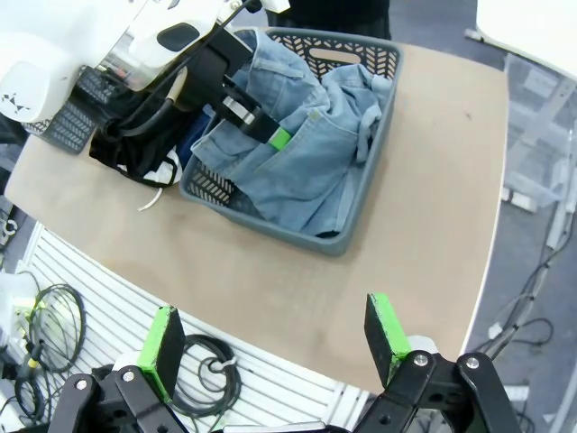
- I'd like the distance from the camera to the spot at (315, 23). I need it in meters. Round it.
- Looks like 0.75 m.
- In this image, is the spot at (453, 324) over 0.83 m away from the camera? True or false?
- false
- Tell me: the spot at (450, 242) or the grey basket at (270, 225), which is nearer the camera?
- Looks like the grey basket at (270, 225).
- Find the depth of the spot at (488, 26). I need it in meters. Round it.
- The camera is 0.53 m from the spot at (488, 26).
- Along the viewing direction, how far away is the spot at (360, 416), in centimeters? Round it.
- About 51 cm from the camera.
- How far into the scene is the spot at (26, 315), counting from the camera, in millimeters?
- It's about 683 mm away.
